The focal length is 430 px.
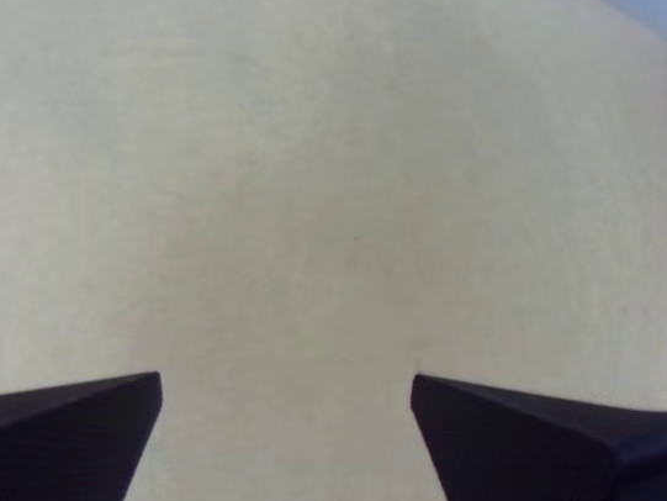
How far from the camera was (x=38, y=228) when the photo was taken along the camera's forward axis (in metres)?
0.17

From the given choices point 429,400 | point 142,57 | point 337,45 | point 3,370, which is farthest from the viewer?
point 337,45

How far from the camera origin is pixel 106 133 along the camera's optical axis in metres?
0.18

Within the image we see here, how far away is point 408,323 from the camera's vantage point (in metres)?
0.21

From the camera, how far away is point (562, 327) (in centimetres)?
24.8

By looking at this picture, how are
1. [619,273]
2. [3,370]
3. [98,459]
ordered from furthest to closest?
[619,273]
[3,370]
[98,459]

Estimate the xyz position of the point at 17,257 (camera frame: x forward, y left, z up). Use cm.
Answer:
(16.2, 14.9, -0.1)

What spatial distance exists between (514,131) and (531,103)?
0.120 feet

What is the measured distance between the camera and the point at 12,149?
0.17 meters

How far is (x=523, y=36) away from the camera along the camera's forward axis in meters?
0.28

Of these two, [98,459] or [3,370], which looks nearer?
[98,459]

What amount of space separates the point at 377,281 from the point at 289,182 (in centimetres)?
6.6

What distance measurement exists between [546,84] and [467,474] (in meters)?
0.30

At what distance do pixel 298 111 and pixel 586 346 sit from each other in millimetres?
241

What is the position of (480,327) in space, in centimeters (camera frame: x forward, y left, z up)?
(22.8, -8.4, -4.2)

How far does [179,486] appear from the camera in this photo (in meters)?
0.17

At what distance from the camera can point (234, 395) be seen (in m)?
0.18

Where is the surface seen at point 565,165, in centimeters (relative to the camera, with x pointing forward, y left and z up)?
(27.1, -16.8, 6.2)

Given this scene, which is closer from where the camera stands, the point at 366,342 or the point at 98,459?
the point at 98,459

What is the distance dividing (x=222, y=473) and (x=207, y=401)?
0.04 metres

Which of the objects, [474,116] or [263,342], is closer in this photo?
[263,342]

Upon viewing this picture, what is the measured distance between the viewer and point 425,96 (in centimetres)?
24.1

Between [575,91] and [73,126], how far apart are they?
35.4cm
